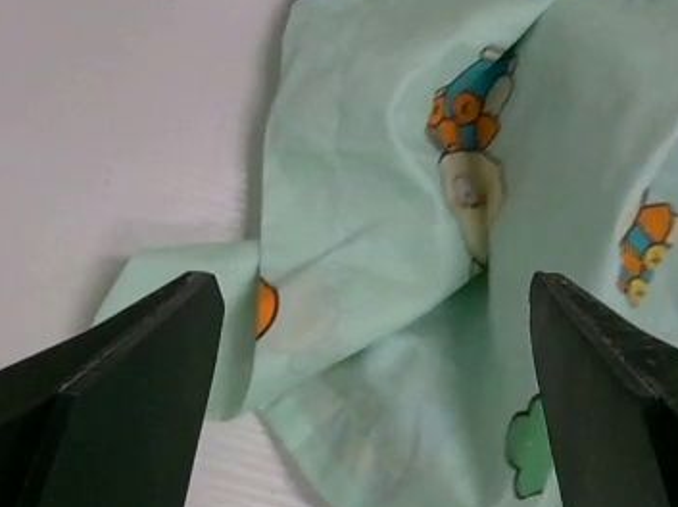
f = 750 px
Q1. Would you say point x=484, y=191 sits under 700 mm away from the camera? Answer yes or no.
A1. yes

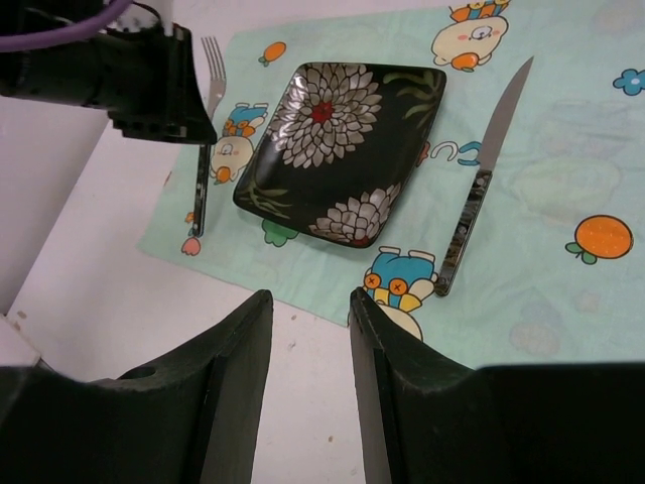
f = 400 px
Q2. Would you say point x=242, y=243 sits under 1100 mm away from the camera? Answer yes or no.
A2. yes

